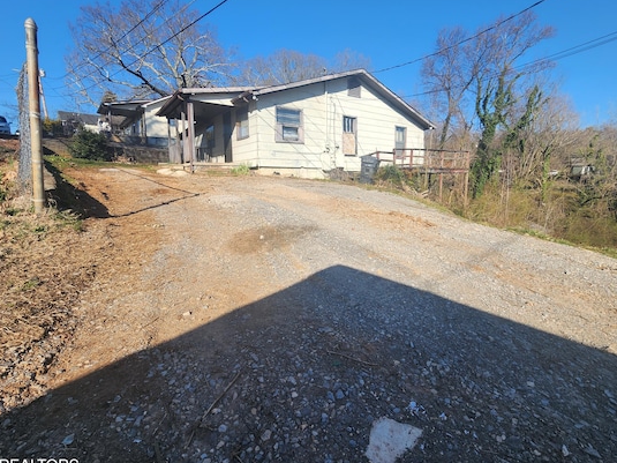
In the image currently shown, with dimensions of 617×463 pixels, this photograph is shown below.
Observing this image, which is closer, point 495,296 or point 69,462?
point 69,462

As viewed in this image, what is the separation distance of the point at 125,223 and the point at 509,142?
643 inches

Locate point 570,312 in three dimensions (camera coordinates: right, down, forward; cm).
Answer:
(280, 86, 329)

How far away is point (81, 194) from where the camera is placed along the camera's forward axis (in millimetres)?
7011

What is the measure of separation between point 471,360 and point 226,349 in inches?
71.0

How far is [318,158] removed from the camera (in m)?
14.4

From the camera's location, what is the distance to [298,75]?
3228 cm

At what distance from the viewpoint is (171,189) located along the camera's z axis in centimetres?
898

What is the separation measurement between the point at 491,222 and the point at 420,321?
29.5ft

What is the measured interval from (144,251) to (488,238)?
609cm

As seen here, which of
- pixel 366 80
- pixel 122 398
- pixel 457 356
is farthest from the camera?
pixel 366 80

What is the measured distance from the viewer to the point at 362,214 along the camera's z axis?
7.24 m

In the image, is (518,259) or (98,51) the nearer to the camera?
(518,259)

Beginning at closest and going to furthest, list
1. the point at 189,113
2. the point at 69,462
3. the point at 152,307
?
1. the point at 69,462
2. the point at 152,307
3. the point at 189,113

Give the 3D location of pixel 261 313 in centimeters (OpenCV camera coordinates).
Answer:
(-41, 72, 294)

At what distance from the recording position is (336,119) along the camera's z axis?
47.9ft

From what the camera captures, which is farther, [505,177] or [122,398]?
[505,177]

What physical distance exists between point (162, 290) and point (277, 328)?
139 centimetres

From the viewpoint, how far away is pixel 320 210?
7.21 m

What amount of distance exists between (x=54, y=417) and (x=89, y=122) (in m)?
42.3

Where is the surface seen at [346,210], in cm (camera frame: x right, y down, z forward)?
(91, -50, 744)

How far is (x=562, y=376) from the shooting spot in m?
2.25

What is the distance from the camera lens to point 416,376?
2.19 m
